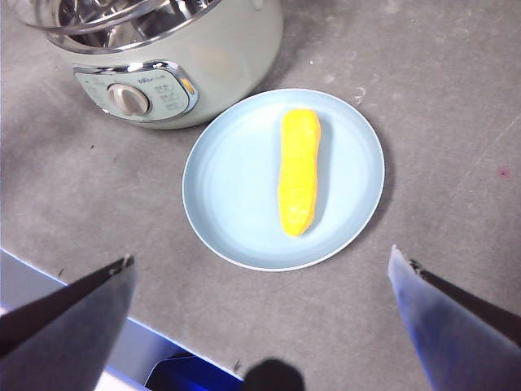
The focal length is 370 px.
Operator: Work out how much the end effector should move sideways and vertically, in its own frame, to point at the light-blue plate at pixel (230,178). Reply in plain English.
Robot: The gripper should go 3.8 cm to the left and 5.3 cm down.
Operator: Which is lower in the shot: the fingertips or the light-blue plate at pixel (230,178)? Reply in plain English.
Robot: The fingertips are lower in the shot.
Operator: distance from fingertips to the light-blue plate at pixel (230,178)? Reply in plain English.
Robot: Distance is 26.3 cm.
